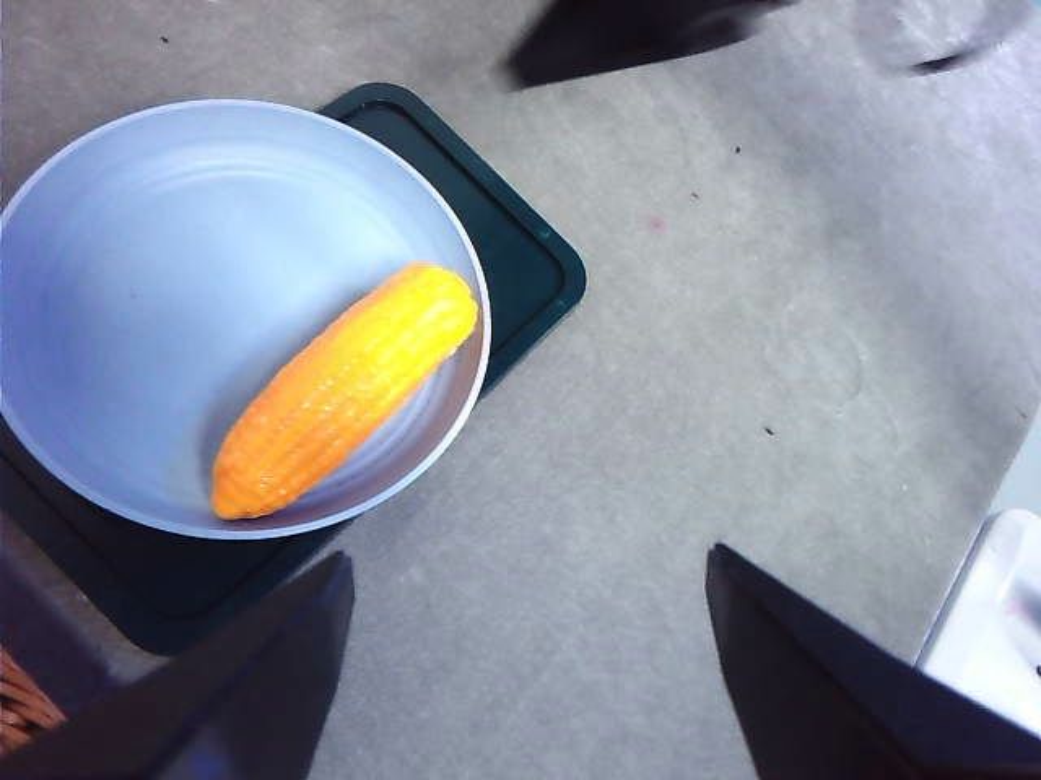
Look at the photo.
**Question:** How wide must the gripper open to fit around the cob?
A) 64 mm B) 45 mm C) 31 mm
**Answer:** B)

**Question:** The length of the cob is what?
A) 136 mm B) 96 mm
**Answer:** A)

